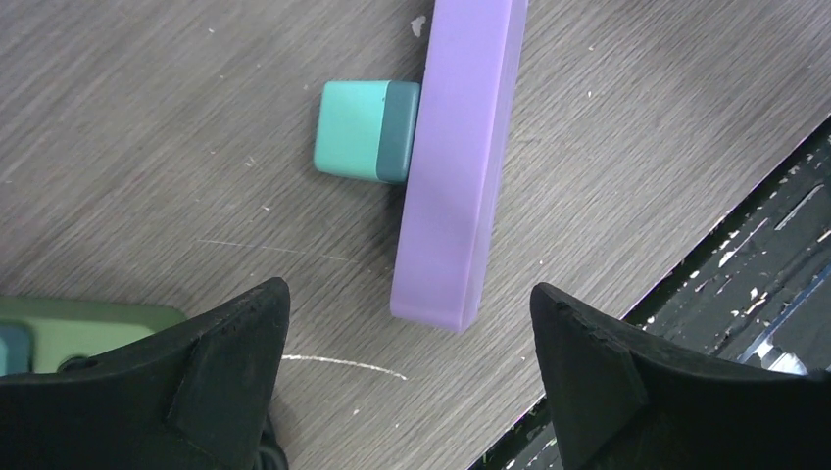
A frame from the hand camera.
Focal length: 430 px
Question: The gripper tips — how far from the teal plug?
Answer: About 3.0 inches.

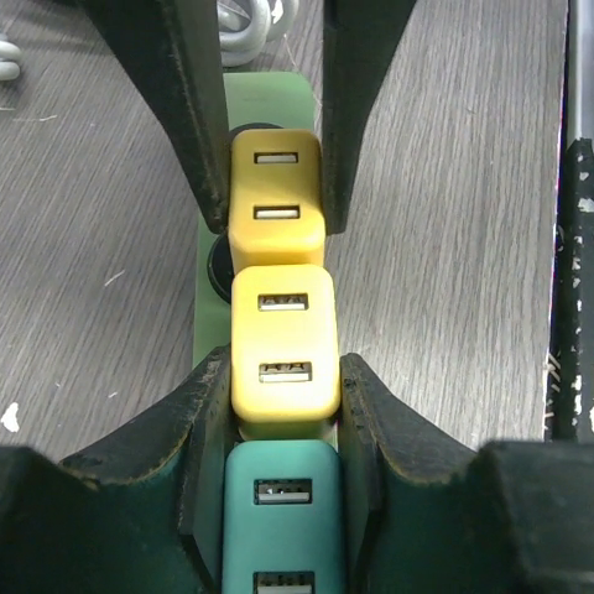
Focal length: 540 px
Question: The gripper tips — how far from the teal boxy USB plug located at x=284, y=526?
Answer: About 1.9 inches.

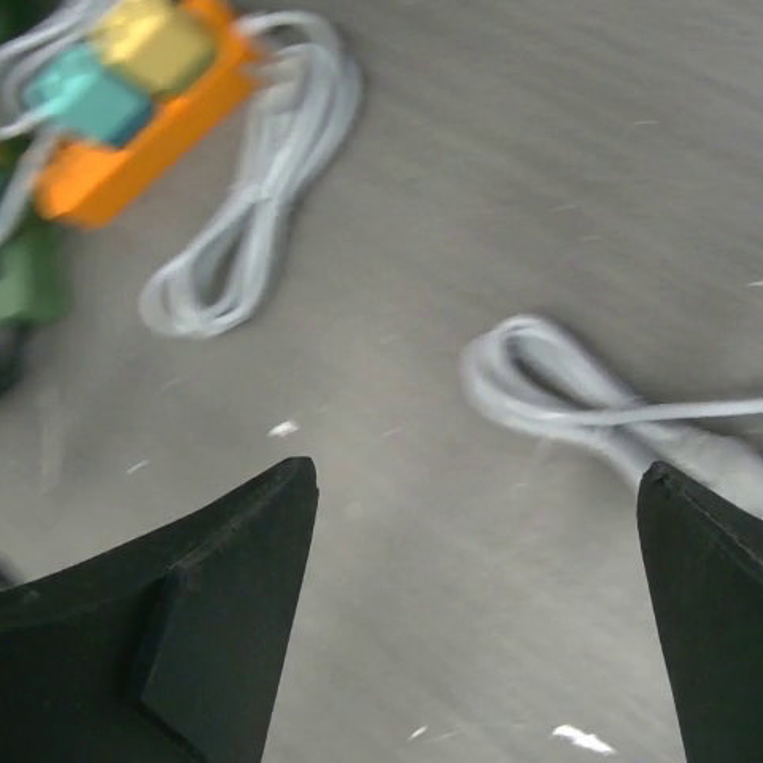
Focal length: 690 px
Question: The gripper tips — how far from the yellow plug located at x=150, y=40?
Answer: About 12.7 inches.

